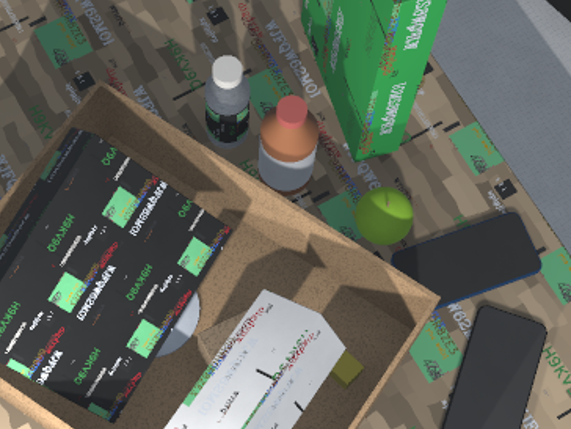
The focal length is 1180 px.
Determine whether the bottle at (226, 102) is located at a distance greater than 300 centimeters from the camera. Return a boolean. False
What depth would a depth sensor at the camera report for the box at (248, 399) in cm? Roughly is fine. 104 centimeters
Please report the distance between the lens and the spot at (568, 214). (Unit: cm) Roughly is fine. 206 centimeters
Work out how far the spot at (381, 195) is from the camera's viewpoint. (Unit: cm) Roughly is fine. 122 centimeters
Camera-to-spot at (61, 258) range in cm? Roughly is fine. 107 centimeters
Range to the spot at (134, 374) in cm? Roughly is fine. 113 centimeters
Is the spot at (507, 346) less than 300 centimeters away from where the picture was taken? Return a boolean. True
